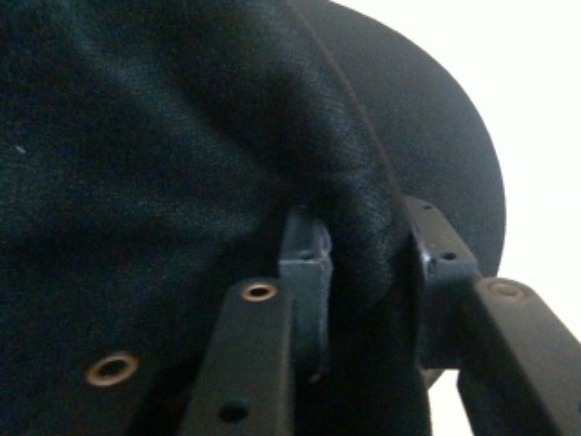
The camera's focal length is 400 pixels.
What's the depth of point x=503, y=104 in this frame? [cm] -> approx. 16.3 cm
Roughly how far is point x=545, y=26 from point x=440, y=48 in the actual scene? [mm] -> approx. 51 mm
